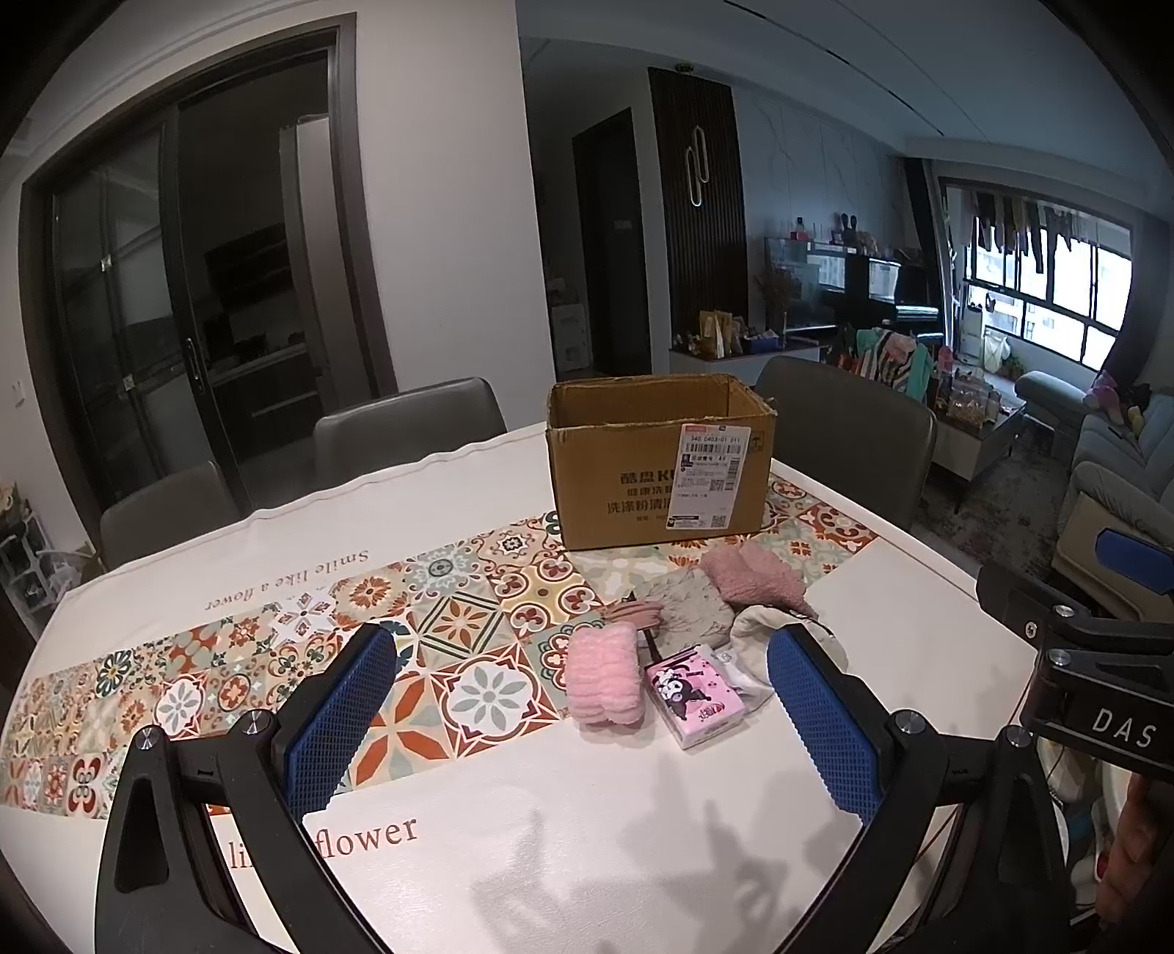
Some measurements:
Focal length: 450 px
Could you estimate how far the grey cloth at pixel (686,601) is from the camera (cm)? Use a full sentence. The distance between the lens and the grey cloth at pixel (686,601) is 39.2cm.
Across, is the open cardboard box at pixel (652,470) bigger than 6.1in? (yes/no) yes
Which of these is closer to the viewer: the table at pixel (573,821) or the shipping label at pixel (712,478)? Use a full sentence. Comparing how far the table at pixel (573,821) and the shipping label at pixel (712,478) are from the camera, the nearer is the table.
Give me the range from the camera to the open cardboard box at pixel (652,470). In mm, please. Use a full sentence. The open cardboard box at pixel (652,470) lies at roughly 443mm from the camera.
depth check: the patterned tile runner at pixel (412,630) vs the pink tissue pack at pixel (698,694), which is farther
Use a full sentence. Given the patterned tile runner at pixel (412,630) and the pink tissue pack at pixel (698,694), the farther one from the lens is the patterned tile runner.
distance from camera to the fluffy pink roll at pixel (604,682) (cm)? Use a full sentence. In this image, the depth of the fluffy pink roll at pixel (604,682) is roughly 28.6cm.
